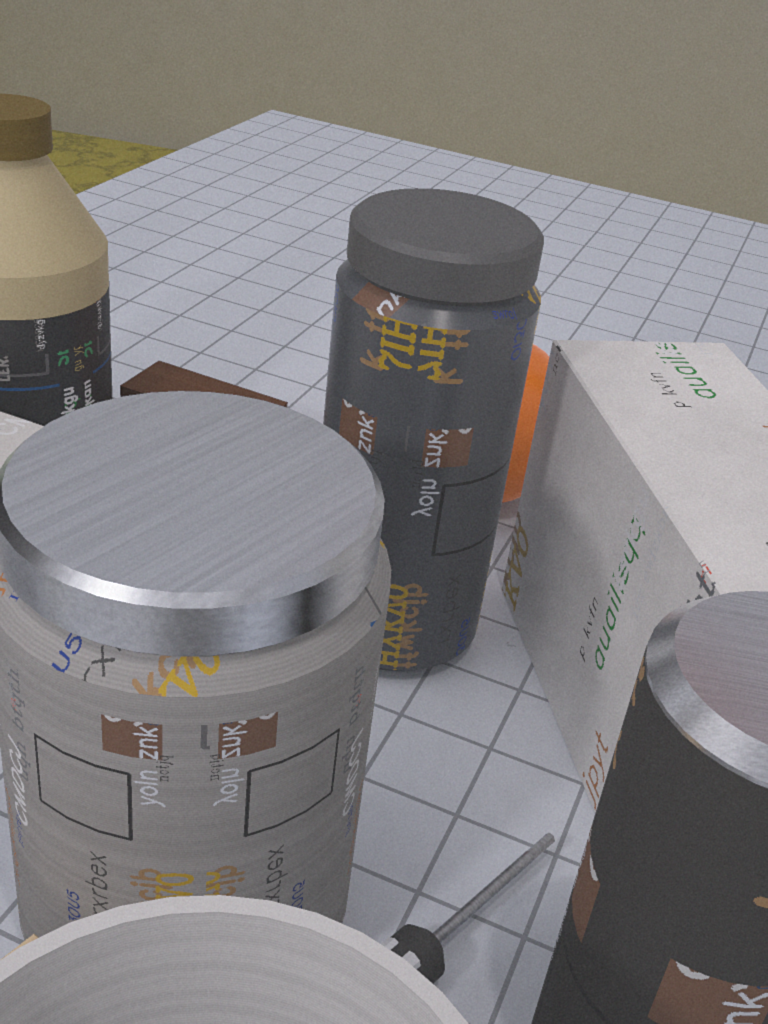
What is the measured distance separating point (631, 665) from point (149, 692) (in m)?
0.157

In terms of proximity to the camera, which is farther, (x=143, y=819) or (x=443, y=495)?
(x=443, y=495)

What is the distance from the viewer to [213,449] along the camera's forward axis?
24.4 centimetres

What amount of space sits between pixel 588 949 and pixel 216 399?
0.142 m

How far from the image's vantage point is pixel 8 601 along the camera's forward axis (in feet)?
0.729

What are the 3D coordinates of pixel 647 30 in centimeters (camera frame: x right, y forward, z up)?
(68.1, 297.6, 124.4)

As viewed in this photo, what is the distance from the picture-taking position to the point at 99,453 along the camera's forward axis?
238mm

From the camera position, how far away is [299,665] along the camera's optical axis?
21.8cm

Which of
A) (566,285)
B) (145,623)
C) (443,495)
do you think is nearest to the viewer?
(145,623)

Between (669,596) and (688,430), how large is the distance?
6.1 centimetres

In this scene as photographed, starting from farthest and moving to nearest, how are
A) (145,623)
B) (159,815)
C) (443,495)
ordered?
1. (443,495)
2. (159,815)
3. (145,623)

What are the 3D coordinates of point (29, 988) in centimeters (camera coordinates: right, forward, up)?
(-5.1, 16.6, -6.9)

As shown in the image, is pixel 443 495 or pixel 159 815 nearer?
pixel 159 815

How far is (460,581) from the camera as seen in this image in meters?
0.369

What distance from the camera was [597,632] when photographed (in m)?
0.343

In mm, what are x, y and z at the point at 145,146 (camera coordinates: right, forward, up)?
(-694, 3354, 1064)

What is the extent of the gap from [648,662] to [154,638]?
88 mm

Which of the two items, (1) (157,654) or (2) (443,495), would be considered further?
(2) (443,495)

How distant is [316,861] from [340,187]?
24.45 inches

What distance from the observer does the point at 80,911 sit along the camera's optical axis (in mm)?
250

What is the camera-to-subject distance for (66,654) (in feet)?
0.697

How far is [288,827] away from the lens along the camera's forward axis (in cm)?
24.2

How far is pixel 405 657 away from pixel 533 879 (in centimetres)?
8.6
